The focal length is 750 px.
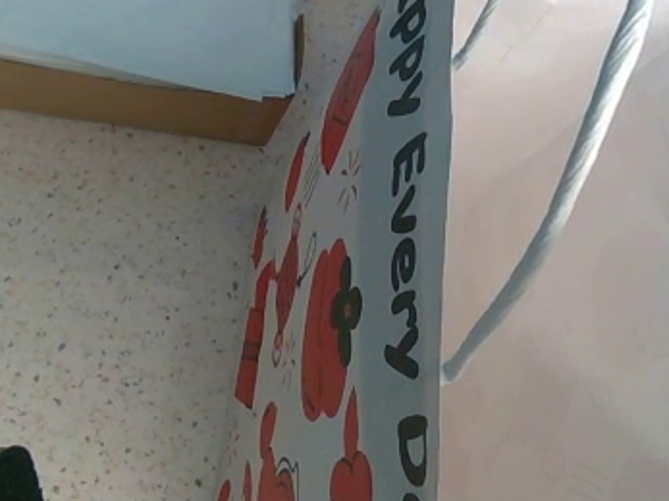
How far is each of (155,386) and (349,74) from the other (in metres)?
0.211

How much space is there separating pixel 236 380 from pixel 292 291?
131mm

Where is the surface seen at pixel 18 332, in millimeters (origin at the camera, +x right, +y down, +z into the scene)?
(-157, 40, 380)

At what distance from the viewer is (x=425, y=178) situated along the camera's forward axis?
18.2 centimetres

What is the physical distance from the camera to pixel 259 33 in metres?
0.407

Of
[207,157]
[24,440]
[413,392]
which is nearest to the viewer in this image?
[413,392]

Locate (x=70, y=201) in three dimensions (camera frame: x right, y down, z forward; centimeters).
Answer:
(-14.2, -2.7, 40.9)

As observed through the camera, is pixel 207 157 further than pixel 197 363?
Yes

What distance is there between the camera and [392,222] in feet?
0.642

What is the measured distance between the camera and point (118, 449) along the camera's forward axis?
0.379 m

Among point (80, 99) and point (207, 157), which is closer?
point (80, 99)

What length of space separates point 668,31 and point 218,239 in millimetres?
264

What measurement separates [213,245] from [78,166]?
3.35 inches

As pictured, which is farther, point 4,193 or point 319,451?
point 4,193

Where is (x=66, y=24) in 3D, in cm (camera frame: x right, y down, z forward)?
(-13.4, -11.3, 37.4)

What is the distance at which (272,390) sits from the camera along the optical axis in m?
0.296

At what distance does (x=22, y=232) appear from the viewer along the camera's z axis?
0.396m

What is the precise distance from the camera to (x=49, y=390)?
37.7 centimetres

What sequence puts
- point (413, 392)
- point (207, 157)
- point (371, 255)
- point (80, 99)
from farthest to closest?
point (207, 157), point (80, 99), point (371, 255), point (413, 392)

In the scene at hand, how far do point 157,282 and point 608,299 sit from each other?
24.0 cm

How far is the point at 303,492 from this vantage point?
0.235 meters

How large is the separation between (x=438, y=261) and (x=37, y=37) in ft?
0.922

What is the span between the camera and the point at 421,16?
0.682 feet
